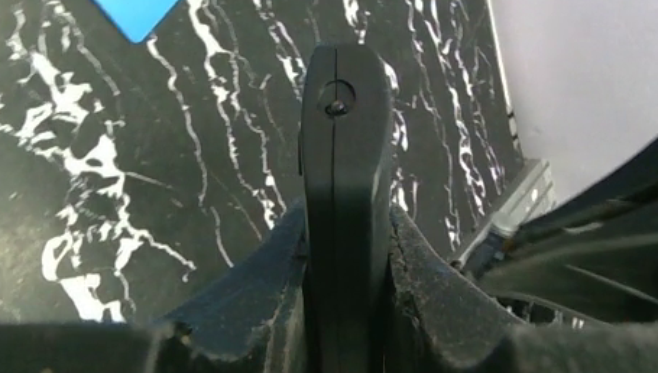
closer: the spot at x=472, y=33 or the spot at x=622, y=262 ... the spot at x=622, y=262
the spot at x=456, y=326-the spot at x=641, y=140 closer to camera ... the spot at x=456, y=326
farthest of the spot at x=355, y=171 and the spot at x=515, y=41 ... the spot at x=515, y=41
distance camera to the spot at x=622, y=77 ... 69.4 cm
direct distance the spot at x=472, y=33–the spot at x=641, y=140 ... 25.1 cm
